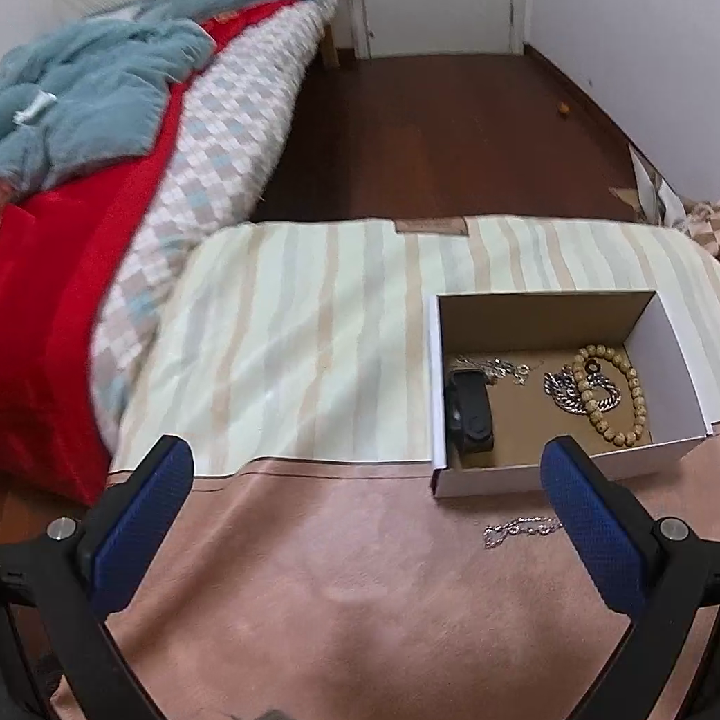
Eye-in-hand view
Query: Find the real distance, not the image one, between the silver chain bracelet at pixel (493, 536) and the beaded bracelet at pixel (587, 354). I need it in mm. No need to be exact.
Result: About 163 millimetres
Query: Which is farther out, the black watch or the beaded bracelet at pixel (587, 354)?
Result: The beaded bracelet
